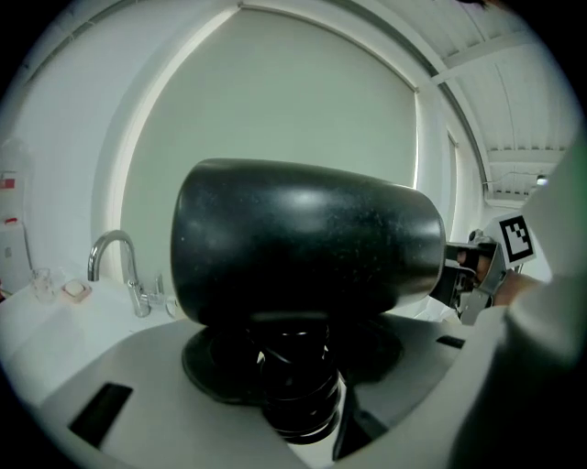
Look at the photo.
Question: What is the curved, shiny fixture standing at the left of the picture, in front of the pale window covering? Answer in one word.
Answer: Faucet

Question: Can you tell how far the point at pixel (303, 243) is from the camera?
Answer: 5.9 cm.

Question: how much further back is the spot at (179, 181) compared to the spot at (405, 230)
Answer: 34.5 cm.

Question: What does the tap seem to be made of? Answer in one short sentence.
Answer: It seems to be made of shiny, chrome-like metal.

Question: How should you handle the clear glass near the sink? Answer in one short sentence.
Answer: Grip it gently and keep it steady, since it could break if squeezed or dropped.

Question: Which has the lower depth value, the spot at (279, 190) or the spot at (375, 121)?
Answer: The spot at (279, 190).

